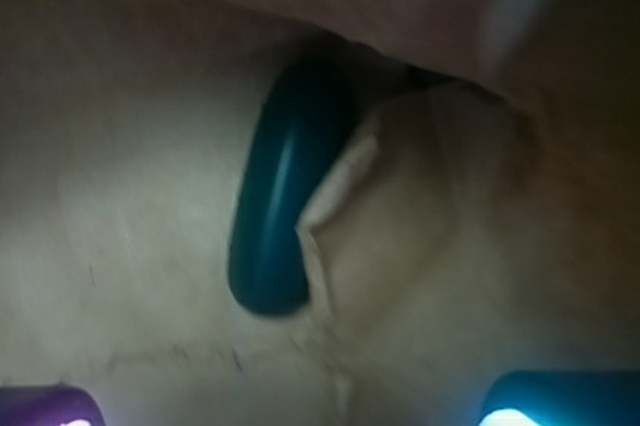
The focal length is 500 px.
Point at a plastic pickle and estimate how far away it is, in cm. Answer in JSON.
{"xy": [281, 202], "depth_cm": 13.0}
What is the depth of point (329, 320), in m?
0.143
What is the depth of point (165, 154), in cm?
14.4
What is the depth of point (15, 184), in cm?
14.1
